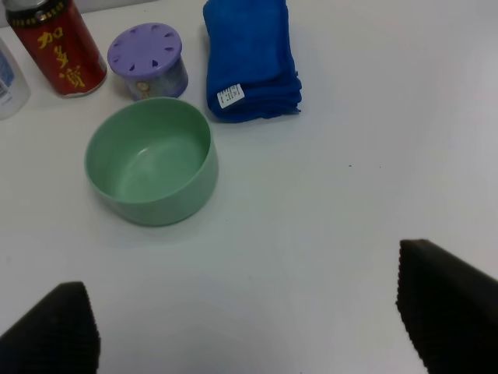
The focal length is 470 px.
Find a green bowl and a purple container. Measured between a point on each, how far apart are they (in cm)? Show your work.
Green bowl: at (151, 160), depth ≈ 48.2 cm
Purple container: at (144, 54), depth ≈ 50.3 cm
Gap across the image ≈ 11.4 cm
Depth gap = 50.3 - 48.2 = 2.1 cm
Distance = sqrt(gap across the image^2 + depth gap^2) = sqrt(11.4^2 + 2.1^2) = 11.6 cm
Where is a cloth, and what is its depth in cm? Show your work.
Pixel: (247, 30)
Edge pixels: (209, 61), (293, 58)
Size in the image = sqrt((293 - 209)^2 + (61 - 58)^2) = 84 px
Physical size ≈ 8.8 cm
Depth = focal length * physical size / size in the image = 470 * 8.8 / 84 = 49.2 cm
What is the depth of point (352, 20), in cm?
58.9
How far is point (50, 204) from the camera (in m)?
0.48
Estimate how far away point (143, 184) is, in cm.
46.7
